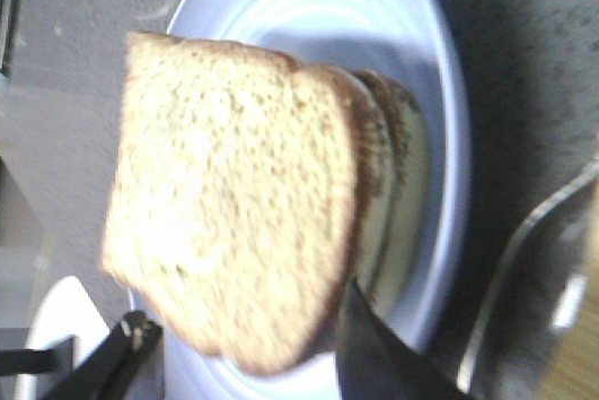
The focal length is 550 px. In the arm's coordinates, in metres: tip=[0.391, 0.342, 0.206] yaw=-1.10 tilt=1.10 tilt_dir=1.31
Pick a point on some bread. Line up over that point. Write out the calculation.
Bread: pixel (252, 198)
Spot straight below the gripper: (488, 347)
Offset right in the image ≈ -0.039 m
Offset up in the image ≈ 0.047 m
Image right, in the arm's axes = (cos(yaw), sin(yaw)) = (cos(-1.10), sin(-1.10)) = (0.454, -0.891)
Image up, in the arm's axes = (-sin(yaw), cos(yaw)) = (0.891, 0.454)
Move = offset right · image right + offset up · image up = -0.039 · (0.454, -0.891) + 0.047 · (0.891, 0.454) = (0.024, 0.056) m
New position = tip + move = (0.391, 0.342) + (0.024, 0.056) = (0.415, 0.398) m
Distance to move = √(0.024² + 0.056²) = 0.061 m
Lined up to begin with (within 0.02 m)? 0.061 ≥ 0.02, so no
